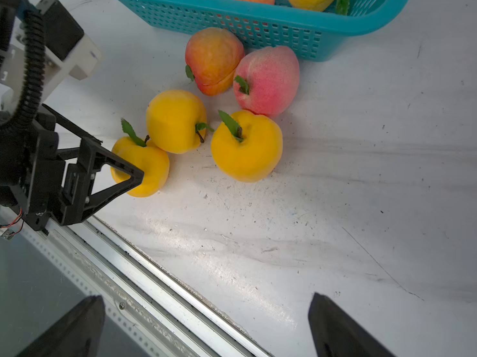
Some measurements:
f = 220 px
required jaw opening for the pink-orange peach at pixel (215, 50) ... 68 millimeters.
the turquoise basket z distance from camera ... 212 millimeters.
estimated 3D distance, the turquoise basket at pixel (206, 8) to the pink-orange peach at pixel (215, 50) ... 43 millimeters.
